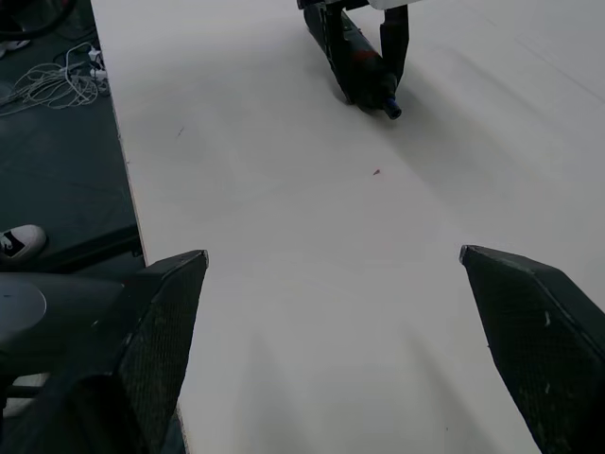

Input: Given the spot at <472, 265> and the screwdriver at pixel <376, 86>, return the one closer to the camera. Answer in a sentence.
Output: Weighing the spot at <472, 265> against the screwdriver at pixel <376, 86> for camera distance, the nearer is the spot at <472, 265>.
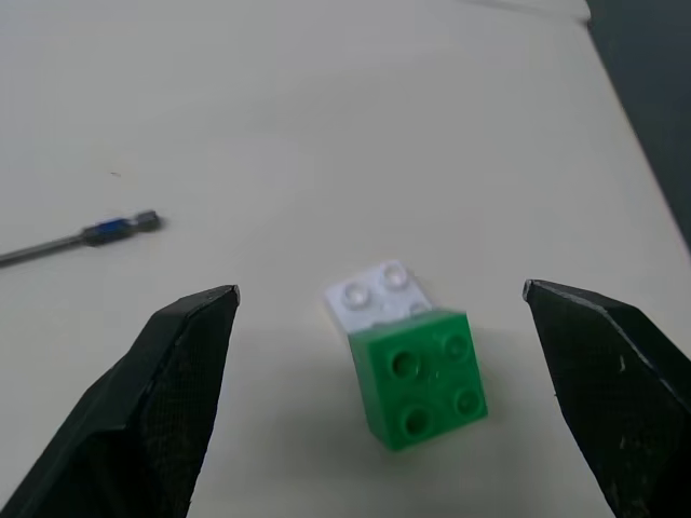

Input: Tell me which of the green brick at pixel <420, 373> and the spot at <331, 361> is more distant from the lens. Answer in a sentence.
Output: When the green brick at pixel <420, 373> and the spot at <331, 361> are compared by camera distance, the farther is the spot at <331, 361>.
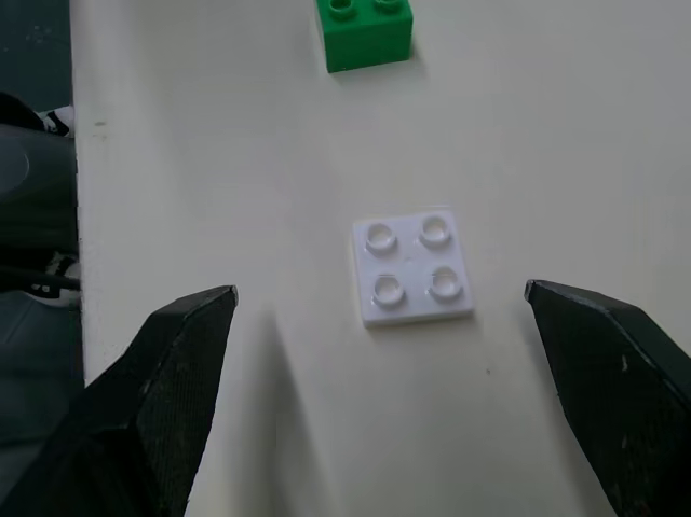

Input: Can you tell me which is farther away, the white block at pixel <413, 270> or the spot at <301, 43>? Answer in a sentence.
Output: Depth comparison of the white block at pixel <413, 270> and the spot at <301, 43>: the farther is the spot at <301, 43>.
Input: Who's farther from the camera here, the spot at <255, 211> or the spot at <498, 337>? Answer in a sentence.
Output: Out of the spot at <255, 211> and the spot at <498, 337>, the one further from the camera is the spot at <255, 211>.
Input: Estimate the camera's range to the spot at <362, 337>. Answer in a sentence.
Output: From the lens, the spot at <362, 337> is about 123 mm away.
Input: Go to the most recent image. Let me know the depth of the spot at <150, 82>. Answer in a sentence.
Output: The camera sees the spot at <150, 82> at a depth of 163 mm.
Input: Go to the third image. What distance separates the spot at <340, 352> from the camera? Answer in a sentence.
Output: Relative to the camera, the spot at <340, 352> sits at a depth of 122 mm.
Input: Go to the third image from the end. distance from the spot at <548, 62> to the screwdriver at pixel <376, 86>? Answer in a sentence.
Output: The distance of the spot at <548, 62> from the screwdriver at pixel <376, 86> is about 195 mm.
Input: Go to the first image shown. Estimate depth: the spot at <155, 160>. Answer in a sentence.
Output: Judging by eye, the spot at <155, 160> is 271 mm from the camera.
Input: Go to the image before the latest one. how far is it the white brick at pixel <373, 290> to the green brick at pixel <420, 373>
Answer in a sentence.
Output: A string stretched from the white brick at pixel <373, 290> to the green brick at pixel <420, 373> would measure 48 mm.
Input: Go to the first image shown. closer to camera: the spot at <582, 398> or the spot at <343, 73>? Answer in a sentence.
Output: Between the spot at <582, 398> and the spot at <343, 73>, the lens is nearest to the spot at <582, 398>.
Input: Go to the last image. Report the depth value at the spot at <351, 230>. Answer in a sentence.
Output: Looking through the camera, the spot at <351, 230> is about 135 mm away.
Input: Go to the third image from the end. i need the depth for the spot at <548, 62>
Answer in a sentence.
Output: The spot at <548, 62> lies at roughly 350 mm from the camera.
